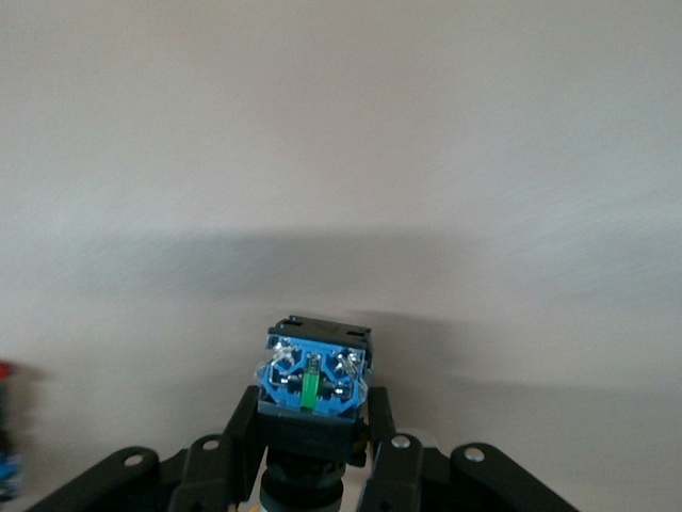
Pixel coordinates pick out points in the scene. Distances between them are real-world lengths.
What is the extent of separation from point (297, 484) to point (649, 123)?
0.630 ft

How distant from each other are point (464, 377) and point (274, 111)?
0.15 meters

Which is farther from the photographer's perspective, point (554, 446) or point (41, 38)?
point (41, 38)

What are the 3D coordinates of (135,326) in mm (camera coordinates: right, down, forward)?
(-107, 36, 212)

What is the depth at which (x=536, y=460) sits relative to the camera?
0.18 metres

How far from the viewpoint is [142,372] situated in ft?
0.69

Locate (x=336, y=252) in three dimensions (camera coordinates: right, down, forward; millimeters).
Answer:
(-3, -3, 191)

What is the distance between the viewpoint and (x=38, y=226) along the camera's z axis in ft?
0.73

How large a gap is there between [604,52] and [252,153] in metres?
0.16

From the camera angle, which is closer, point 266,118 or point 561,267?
point 561,267

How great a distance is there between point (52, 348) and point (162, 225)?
0.10m

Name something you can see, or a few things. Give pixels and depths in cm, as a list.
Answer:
- black-bodied button (311, 374): 13.5 cm

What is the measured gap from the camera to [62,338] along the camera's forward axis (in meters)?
0.22

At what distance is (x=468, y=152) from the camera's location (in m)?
0.18

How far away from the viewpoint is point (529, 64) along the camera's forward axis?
0.566ft

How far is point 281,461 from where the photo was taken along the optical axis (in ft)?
0.46

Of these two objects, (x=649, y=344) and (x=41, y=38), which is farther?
(x=41, y=38)

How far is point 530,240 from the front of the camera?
0.17 meters
